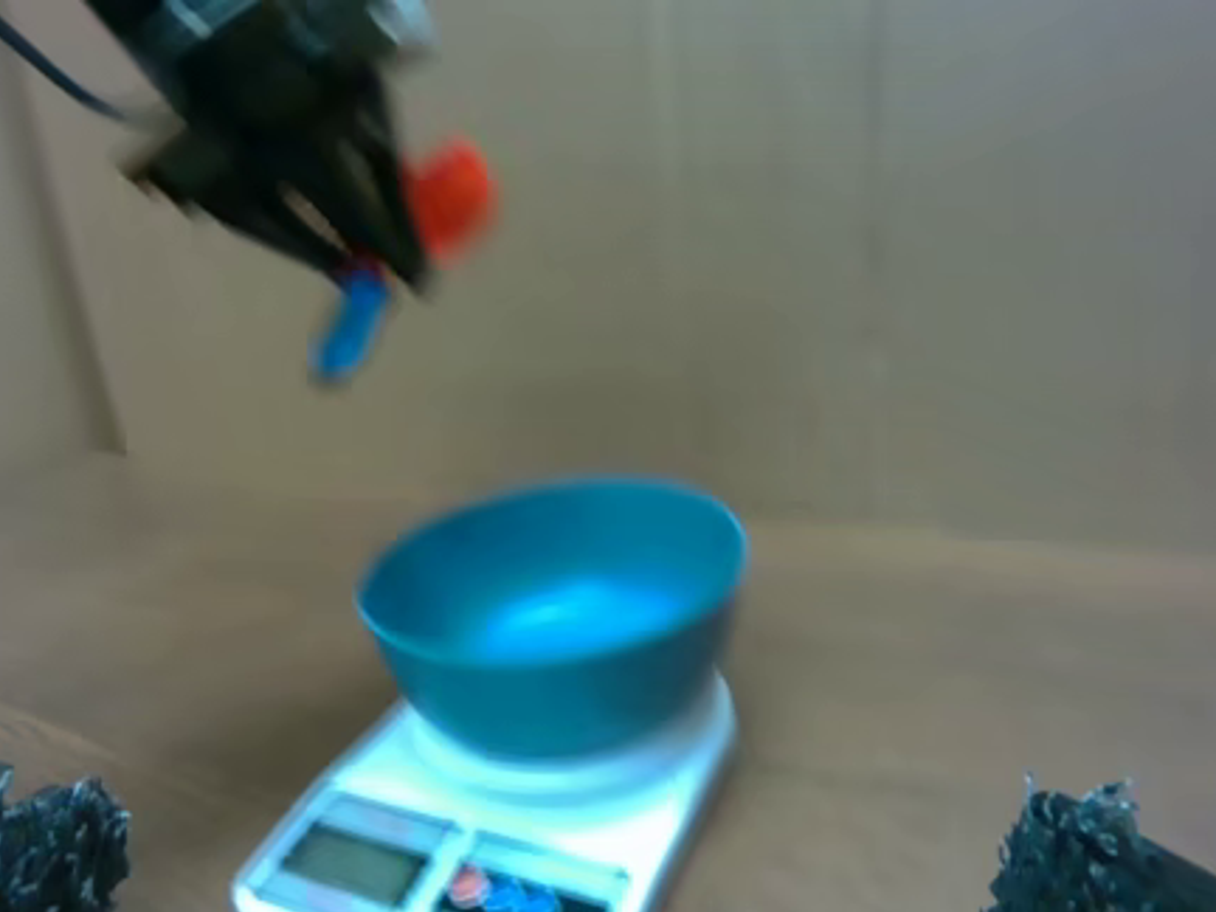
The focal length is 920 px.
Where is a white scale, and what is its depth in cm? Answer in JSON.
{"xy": [460, 874], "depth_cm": 34.4}
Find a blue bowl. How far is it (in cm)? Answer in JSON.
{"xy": [550, 603], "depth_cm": 47.0}
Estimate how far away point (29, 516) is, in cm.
86.8
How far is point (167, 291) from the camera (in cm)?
89.9
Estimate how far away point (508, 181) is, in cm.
67.7
